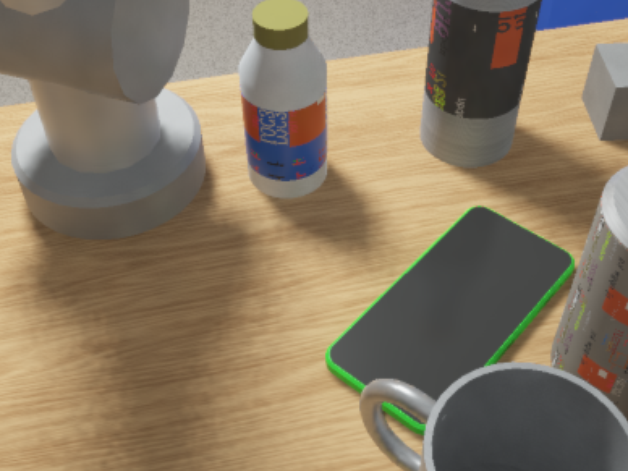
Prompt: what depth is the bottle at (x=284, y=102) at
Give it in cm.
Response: 47.6 centimetres

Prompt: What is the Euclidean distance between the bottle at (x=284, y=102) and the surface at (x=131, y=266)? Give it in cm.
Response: 12.8 centimetres

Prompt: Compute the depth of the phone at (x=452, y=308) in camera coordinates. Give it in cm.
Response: 46.5 centimetres

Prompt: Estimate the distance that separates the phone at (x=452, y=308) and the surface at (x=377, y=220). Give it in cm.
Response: 8.0 centimetres

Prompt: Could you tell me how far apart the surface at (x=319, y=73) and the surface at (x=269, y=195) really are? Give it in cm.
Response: 9.0 centimetres

